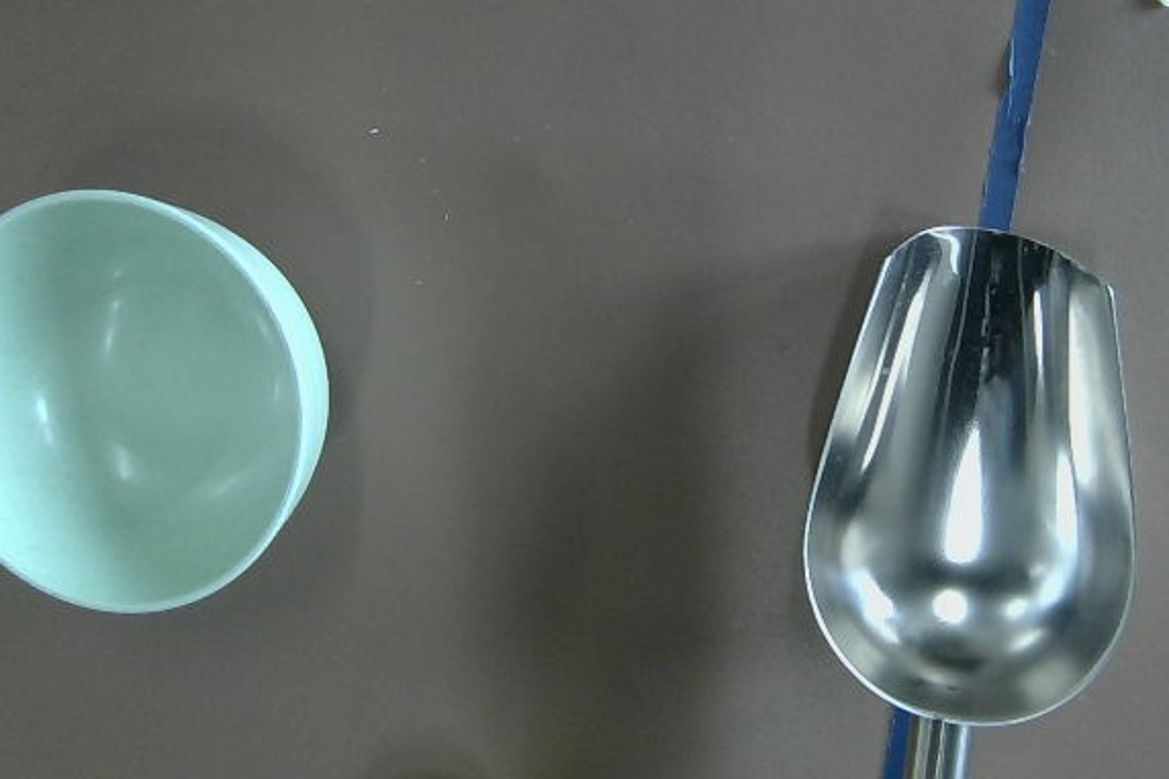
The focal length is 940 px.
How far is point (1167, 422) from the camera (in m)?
0.31
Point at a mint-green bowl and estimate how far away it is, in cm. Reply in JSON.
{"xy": [146, 401], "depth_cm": 34.7}
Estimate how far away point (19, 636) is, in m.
0.38
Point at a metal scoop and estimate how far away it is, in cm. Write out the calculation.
Location: (965, 483)
Opposite edges: (969, 227), (969, 724)
Size in the image = 724 - 227 = 497 px
Physical size: about 15.5 cm
Distance from the camera = focal length * physical size / size in the image = 940 * 15.5 / 497 = 29.3 cm
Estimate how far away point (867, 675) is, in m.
0.29
